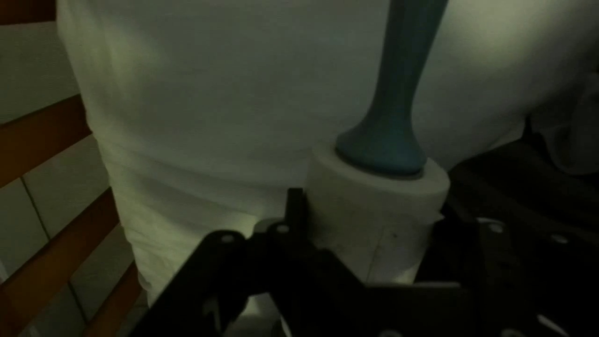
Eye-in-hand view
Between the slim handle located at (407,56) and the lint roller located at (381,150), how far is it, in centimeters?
I get 3.5 centimeters.

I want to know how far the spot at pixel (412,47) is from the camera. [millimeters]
Roughly 115 millimeters.

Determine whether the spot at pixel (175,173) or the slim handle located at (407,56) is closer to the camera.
Pretty sure it's the slim handle located at (407,56).

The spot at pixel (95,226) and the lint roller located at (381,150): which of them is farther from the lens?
It would be the spot at pixel (95,226).

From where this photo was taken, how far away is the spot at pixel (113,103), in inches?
Estimated at 9.9 inches.

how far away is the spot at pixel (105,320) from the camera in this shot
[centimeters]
33.1 centimeters, roughly.

